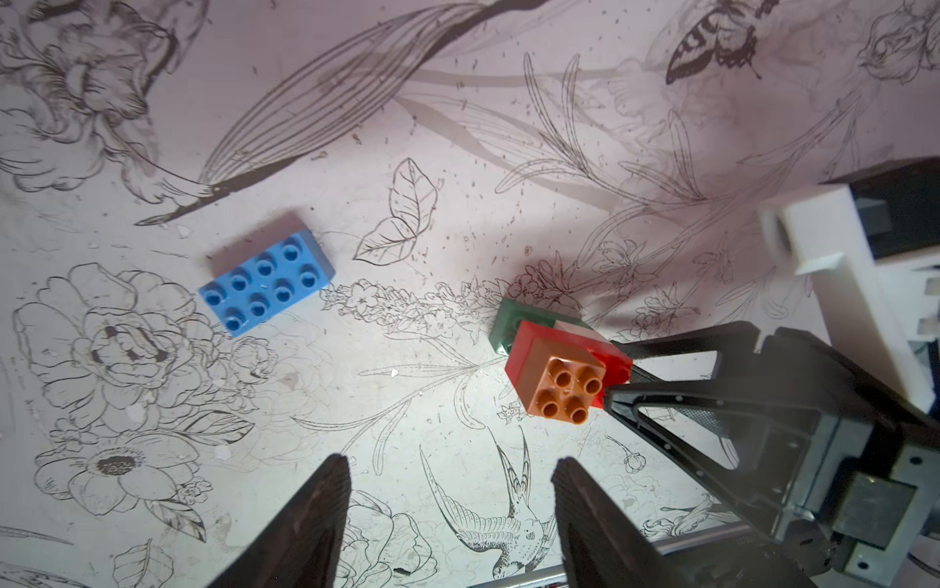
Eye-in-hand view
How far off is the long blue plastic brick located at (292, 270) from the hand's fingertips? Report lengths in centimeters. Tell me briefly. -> Approximately 14.0 cm.
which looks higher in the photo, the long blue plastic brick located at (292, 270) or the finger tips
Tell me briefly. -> The long blue plastic brick located at (292, 270) is higher in the photo.
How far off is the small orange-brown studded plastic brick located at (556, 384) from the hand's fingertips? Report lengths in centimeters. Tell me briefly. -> Approximately 7.7 cm.
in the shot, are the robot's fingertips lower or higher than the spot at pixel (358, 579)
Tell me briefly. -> In the shot, the robot's fingertips appear higher than the spot at pixel (358, 579).
